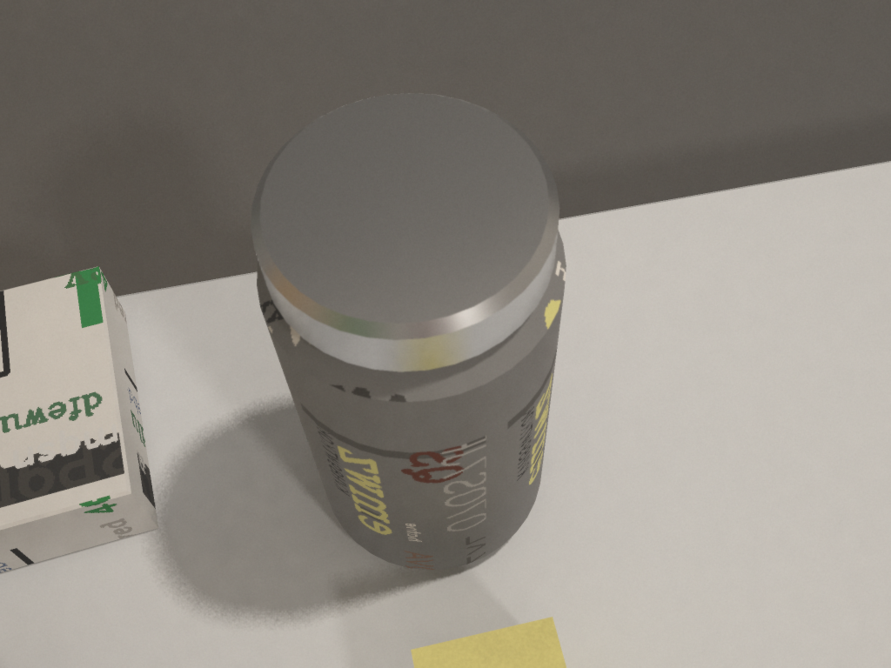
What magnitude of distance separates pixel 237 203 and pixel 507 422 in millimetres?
277

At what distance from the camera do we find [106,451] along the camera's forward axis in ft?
0.866

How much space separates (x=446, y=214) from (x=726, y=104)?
314 millimetres

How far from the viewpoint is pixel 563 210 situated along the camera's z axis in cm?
50.0

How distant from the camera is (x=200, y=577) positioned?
0.274 meters

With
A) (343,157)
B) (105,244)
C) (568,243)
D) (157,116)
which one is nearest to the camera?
(343,157)

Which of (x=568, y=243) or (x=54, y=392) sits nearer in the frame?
(x=54, y=392)

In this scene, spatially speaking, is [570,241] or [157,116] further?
[157,116]

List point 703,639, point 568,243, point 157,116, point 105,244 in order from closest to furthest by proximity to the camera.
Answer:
1. point 703,639
2. point 568,243
3. point 157,116
4. point 105,244

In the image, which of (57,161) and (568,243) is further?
(57,161)

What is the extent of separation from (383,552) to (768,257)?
0.154 metres

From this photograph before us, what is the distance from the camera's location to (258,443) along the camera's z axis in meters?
0.293

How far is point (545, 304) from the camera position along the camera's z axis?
7.48 inches

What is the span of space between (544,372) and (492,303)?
0.039m

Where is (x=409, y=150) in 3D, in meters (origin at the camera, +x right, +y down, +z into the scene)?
(-0.007, -0.034, 0.187)

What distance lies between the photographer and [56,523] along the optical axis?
0.260 meters

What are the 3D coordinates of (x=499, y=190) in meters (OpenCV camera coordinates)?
(0.010, -0.026, 0.182)

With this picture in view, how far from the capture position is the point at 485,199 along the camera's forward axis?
18.1 centimetres

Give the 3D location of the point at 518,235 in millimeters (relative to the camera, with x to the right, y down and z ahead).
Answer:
(13, -17, 176)

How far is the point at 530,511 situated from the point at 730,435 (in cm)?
6.2

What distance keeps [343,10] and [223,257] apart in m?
0.153

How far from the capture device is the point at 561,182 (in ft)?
1.577

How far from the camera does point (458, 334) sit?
0.560ft
